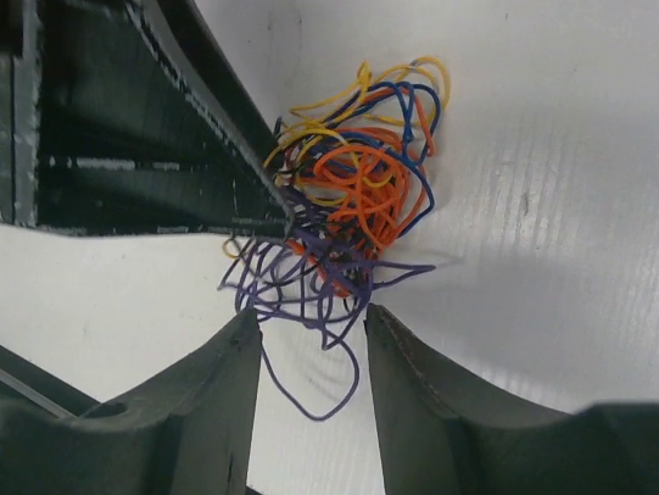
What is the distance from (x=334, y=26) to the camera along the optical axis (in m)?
0.208

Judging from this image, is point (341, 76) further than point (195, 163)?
Yes

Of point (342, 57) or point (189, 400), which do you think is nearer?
point (189, 400)

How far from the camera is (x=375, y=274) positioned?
204 mm

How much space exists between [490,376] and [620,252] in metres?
0.063

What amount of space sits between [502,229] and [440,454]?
0.433 ft

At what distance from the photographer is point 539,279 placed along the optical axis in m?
0.173

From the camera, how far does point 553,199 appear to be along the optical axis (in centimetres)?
17.0

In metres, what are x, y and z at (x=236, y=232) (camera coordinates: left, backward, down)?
(0.031, -0.159, -0.005)

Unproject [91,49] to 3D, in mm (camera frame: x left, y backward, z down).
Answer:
(58, -115, -49)

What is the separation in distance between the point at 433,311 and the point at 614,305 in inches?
2.48

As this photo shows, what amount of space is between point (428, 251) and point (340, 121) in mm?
67

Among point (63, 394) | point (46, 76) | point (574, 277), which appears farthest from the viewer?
point (63, 394)

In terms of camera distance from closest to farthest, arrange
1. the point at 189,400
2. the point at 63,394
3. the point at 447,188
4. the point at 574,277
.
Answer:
the point at 189,400 → the point at 574,277 → the point at 447,188 → the point at 63,394

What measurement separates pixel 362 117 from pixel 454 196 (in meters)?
0.052

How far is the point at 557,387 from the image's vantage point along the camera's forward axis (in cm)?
17.1

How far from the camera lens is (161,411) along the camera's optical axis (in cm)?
7.1

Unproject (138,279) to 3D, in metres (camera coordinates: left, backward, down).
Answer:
(0.114, -0.279, 0.019)

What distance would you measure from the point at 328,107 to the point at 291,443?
0.159m

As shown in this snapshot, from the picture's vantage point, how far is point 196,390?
82mm

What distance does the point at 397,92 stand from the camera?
0.634 feet

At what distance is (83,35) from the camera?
113 mm

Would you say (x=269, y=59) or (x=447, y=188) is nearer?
(x=447, y=188)
